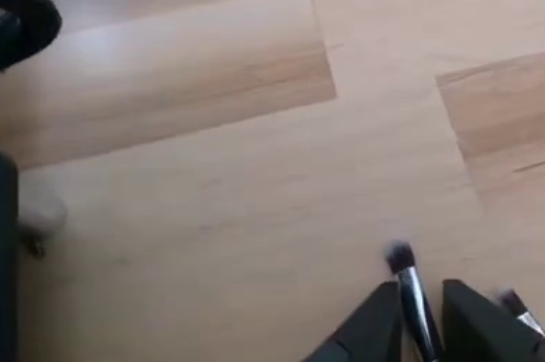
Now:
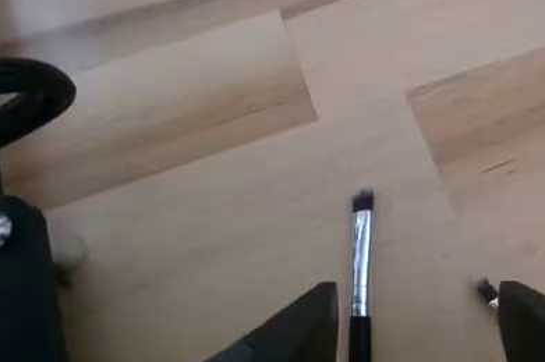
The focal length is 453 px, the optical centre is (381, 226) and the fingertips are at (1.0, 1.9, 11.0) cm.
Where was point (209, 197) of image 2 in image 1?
[213, 169]
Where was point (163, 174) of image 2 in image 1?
[162, 142]
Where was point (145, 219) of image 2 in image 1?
[137, 188]
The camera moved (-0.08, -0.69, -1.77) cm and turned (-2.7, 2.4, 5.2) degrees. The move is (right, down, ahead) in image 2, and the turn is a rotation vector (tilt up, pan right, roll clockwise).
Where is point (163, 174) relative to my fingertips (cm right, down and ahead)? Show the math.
Match in image 1: (162, 142)
Lens distortion: small
Without the rotation = (162, 142) rotated by (2.7, -2.4, -5.2) degrees = (128, 139)
Parallax in x = 128 - 163 = -35 px
Pixels from centre = 128 - 381 = -253 px
Depth = (focal length · move right - pixels from centre · move ahead) / parallax = (453 · (-0.08) - (-253) · (-1.77)) / (-35) = (-36.24 - 447.81) / (-35) = -484.05 / (-35) = 13.8 cm
Right of the camera = (x - centre x) · depth / focal length = (163 - 381) · 13.8 / 453 = -6.6 cm
Down from the camera = (y - centre y) · depth / focal length = (174 - 226) · 13.8 / 453 = -1.6 cm
Offset = (right, down, depth) - fingertips = (-6.6, -1.6, 13.8) - (1.0, 1.9, 11.0) = (-7.6, -3.5, 2.8) cm
Would the fingertips close on that exact spot? no
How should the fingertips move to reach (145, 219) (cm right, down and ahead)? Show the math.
Match in image 1: (137, 188)
Lens distortion: small
Without the rotation = (137, 188) rotated by (2.7, -2.4, -5.2) degrees = (107, 189)
Parallax in x = 107 - 145 = -38 px
Pixels from centre = 107 - 381 = -274 px
Depth = (focal length · move right - pixels from centre · move ahead) / parallax = (453 · (-0.08) - (-274) · (-1.77)) / (-38) = (-36.24 - 484.98) / (-38) = -521.22 / (-38) = 13.7 cm
Right of the camera = (x - centre x) · depth / focal length = (145 - 381) · 13.7 / 453 = -7.1 cm
Down from the camera = (y - centre y) · depth / focal length = (219 - 226) · 13.7 / 453 = -0.2 cm
Offset = (right, down, depth) - fingertips = (-7.1, -0.2, 13.7) - (1.0, 1.9, 11.0) = (-8.1, -2.1, 2.7) cm
Would the fingertips close on that exact spot? no
